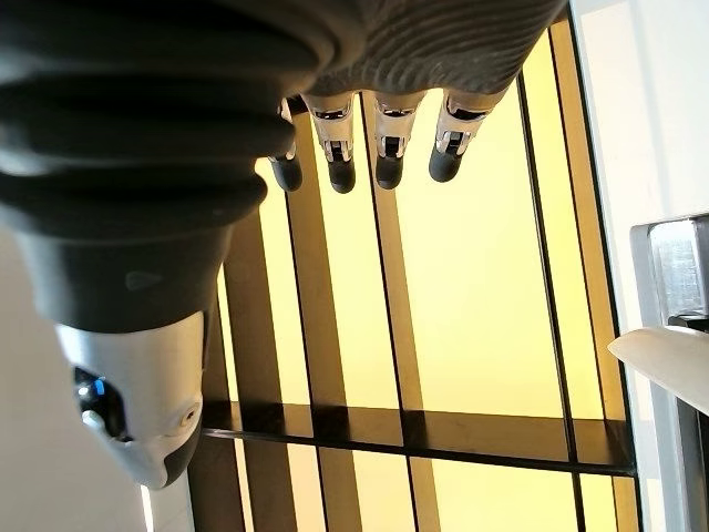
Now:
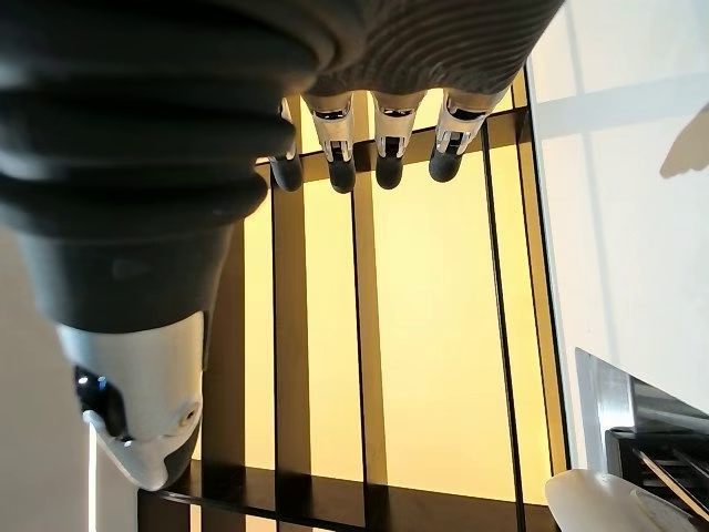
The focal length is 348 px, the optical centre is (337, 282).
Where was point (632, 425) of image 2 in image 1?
[701, 305]
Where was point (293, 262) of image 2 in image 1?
[308, 194]
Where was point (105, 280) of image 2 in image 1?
on the gripper
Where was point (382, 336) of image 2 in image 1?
[409, 264]
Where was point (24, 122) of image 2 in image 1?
on the gripper
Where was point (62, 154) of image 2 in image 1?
on the gripper
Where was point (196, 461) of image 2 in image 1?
[234, 402]
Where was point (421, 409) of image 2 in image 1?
[454, 334]
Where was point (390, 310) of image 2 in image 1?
[415, 236]
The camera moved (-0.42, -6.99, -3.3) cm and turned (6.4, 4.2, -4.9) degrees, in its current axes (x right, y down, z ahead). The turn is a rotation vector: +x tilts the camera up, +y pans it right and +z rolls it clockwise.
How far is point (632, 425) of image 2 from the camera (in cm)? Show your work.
In image 1: (701, 305)
Lens distortion: small
Without the rotation = (701, 305) rotated by (-6.4, -4.2, 4.9) degrees = (652, 370)
Disparity in y = 370 − 425 = -55 px
Pixels from centre = 370 − 282 = 88 px
Depth = (focal length × move down − pixels from centre × move ahead) / disparity = (348 × (-6.99) − 88 × (-3.3)) / (-55) = (-2432.52 − (-290.4)) / (-55) = -2142.12 / (-55) = 38.9 cm
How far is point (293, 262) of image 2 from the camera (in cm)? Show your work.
In image 1: (308, 194)
Lens distortion: small
Without the rotation = (308, 194) rotated by (-6.4, -4.2, 4.9) degrees = (289, 231)
Disparity in y = 231 − 262 = -31 px
Pixels from centre = 231 − 282 = -51 px
Depth = (focal length × move down − pixels from centre × move ahead) / disparity = (348 × (-6.99) − (-51) × (-3.3)) / (-31) = (-2432.52 − 168.3) / (-31) = -2600.82 / (-31) = 83.9 cm
